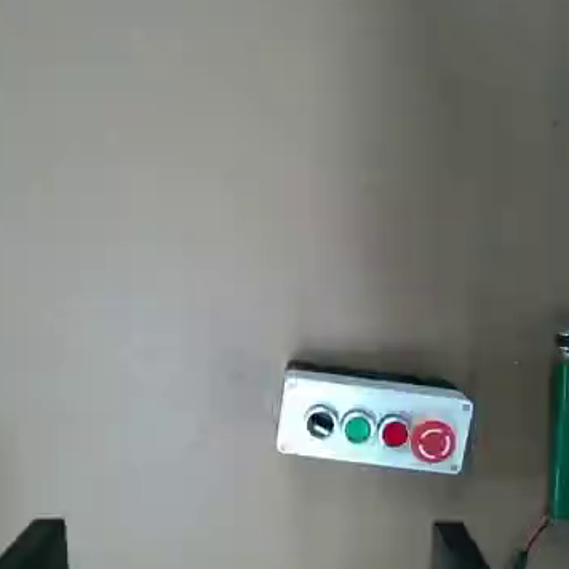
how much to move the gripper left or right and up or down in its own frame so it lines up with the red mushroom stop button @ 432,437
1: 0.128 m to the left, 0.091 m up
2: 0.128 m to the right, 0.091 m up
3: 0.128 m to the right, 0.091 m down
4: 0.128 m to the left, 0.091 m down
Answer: 3
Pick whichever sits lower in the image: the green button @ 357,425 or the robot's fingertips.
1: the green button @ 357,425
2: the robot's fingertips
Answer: 2
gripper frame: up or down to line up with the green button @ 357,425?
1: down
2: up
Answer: 1
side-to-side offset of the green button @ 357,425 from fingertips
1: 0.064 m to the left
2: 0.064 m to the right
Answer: 2
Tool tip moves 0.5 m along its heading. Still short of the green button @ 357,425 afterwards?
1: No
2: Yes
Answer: 1
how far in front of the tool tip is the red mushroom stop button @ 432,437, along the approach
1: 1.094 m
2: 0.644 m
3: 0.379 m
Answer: 3
